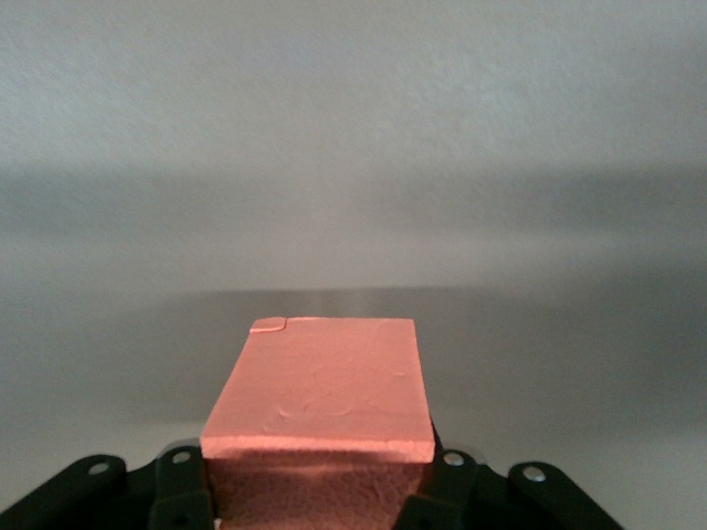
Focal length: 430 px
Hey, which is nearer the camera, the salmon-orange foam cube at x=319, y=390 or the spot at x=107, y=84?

The salmon-orange foam cube at x=319, y=390 is closest.

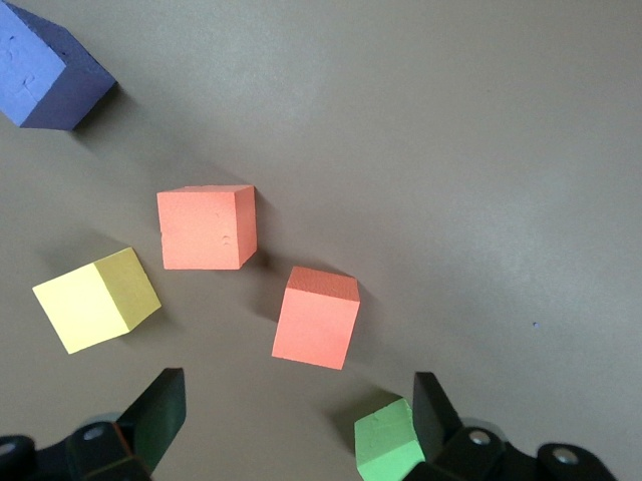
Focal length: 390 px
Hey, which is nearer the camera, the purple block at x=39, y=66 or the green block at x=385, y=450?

The purple block is closest.

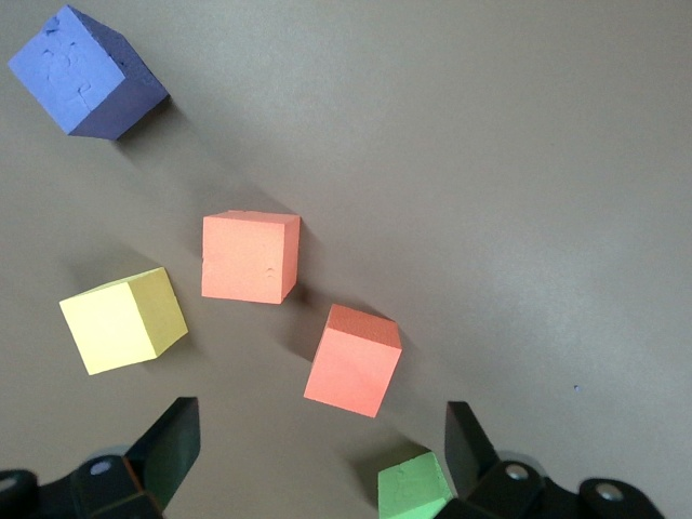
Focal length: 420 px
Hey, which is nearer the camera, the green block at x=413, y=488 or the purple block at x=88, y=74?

The purple block is closest.

